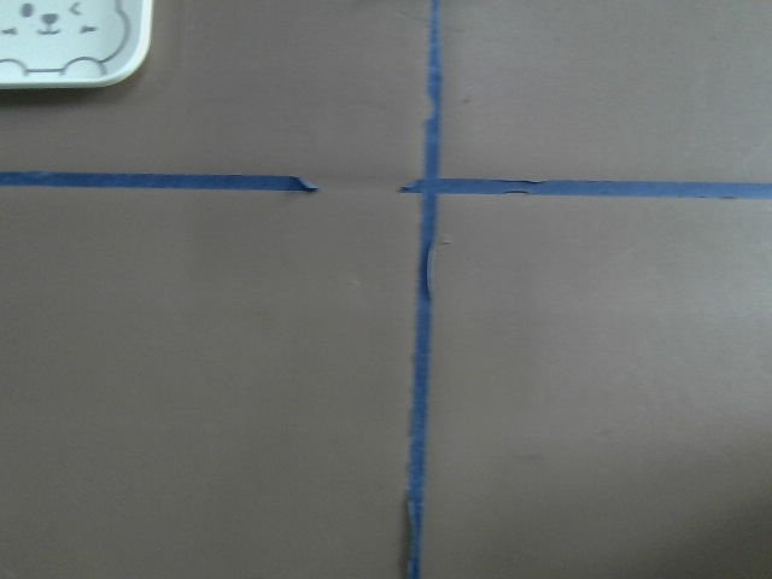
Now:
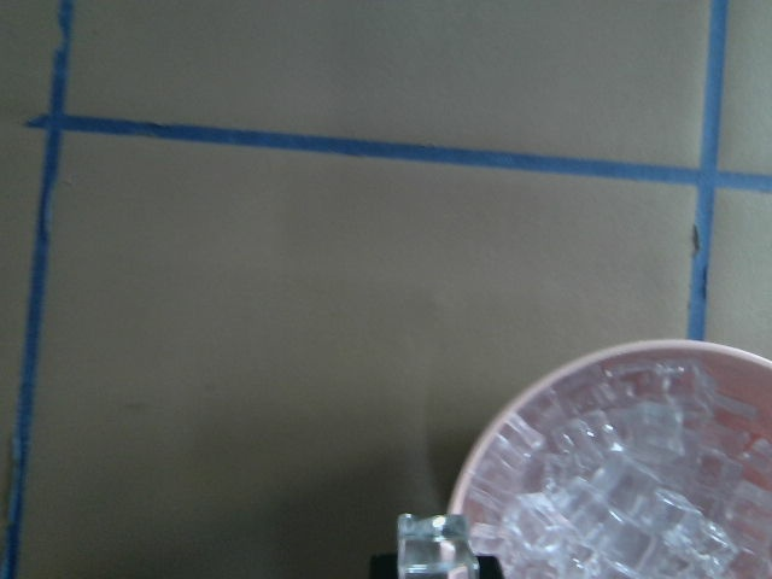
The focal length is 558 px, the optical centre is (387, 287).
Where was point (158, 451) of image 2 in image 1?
[560, 504]
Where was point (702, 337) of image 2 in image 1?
out of view
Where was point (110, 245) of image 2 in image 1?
[494, 301]
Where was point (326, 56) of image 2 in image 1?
[690, 112]
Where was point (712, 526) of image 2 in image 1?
out of view
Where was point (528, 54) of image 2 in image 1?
out of view
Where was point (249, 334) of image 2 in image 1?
[641, 382]
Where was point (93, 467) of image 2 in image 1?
[494, 524]
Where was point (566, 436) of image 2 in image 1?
out of view
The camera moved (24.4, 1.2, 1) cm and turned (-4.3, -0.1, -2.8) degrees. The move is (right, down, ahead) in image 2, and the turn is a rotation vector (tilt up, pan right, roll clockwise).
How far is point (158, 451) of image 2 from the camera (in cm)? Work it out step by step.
In image 1: (560, 504)
Lens distortion: small
With the camera's turn undone = (560, 504) rotated by (4.3, 0.1, 2.8) degrees = (547, 465)
Parallax in x = 547 − 158 = 389 px
Pixels from centre = 547 − 387 = 160 px
Depth = (focal length × move right − pixels from centre × move ahead) / parallax = (558 × 24.4 − 160 × 1) / 389 = (13615.2 − 160) / 389 = 13455.2 / 389 = 34.6 cm
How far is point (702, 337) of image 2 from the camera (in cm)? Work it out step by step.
In image 1: out of view, so can't triangulate
Depth by eye ≈ 33.5 cm
